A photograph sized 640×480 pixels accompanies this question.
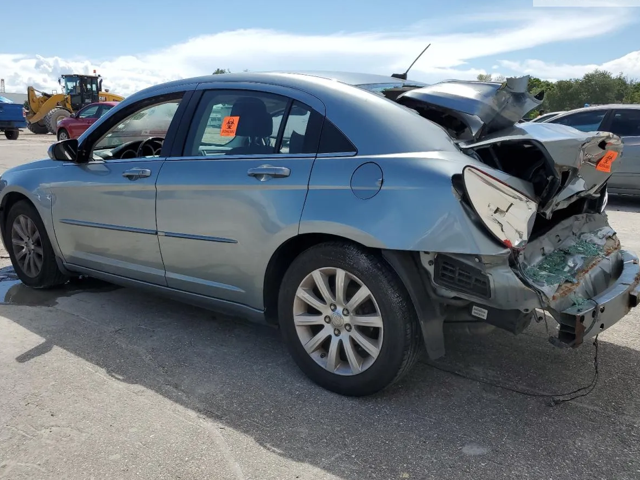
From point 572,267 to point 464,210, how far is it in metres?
0.85

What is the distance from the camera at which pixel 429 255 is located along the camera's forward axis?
2.80 metres

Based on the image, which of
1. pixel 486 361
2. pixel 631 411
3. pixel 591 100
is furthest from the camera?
pixel 591 100

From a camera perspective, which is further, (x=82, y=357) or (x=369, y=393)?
(x=82, y=357)

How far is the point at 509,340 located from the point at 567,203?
107 centimetres

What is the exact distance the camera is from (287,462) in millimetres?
2568

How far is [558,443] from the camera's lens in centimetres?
268

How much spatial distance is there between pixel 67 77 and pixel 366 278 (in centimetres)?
3042

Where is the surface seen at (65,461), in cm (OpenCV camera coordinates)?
(-114, 99, 257)

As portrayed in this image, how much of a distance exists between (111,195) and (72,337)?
1017mm

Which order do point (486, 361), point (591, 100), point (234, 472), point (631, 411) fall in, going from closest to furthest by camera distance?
point (234, 472) → point (631, 411) → point (486, 361) → point (591, 100)

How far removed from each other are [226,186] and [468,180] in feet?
4.73

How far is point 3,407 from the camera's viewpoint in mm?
3024

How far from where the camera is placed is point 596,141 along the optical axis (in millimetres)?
3173

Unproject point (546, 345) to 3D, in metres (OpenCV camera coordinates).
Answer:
(1.47, 0.68, 3.78)

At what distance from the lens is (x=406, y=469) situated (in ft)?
8.22

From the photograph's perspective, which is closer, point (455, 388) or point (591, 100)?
point (455, 388)

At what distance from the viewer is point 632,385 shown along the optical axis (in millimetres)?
3234

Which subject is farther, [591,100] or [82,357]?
[591,100]

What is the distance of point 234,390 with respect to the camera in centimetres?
321

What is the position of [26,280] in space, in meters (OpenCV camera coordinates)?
(-2.52, 0.35, 4.94)

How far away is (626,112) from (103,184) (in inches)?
317

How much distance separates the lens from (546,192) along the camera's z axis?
2969mm
